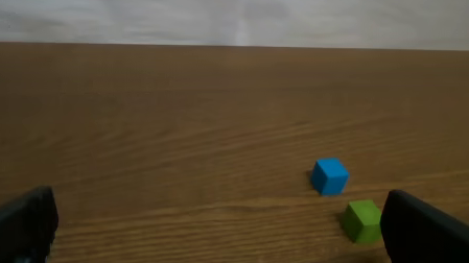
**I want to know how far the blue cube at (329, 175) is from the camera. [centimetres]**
It's roughly 35 centimetres from the lens.

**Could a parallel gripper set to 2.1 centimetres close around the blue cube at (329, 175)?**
no

